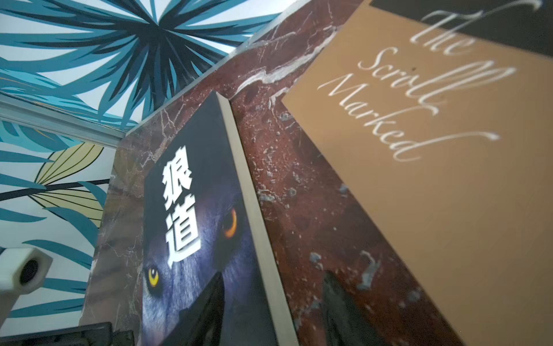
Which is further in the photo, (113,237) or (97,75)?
(113,237)

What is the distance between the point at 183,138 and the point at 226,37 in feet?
0.39

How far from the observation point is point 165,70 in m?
0.26

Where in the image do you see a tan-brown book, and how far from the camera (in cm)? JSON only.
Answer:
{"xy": [434, 150], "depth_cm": 6.5}

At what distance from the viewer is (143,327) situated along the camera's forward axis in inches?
6.37

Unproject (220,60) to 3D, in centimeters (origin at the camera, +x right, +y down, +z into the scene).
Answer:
(-6.3, -12.7, 24.0)

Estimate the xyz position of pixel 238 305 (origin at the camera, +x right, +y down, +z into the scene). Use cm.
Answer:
(-1.8, 7.0, 10.8)

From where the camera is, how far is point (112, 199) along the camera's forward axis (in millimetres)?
332

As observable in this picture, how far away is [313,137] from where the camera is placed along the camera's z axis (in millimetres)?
101

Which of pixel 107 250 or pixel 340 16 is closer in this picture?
pixel 340 16

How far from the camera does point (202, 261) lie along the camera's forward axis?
0.13 meters

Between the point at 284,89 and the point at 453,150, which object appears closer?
the point at 453,150

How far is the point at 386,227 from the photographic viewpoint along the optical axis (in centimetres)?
6.7

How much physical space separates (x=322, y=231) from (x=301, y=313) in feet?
0.14

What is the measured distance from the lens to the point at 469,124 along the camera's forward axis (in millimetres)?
61

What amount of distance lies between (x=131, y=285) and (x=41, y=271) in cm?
7.8

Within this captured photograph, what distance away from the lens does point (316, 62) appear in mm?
114

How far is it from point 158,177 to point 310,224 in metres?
0.17
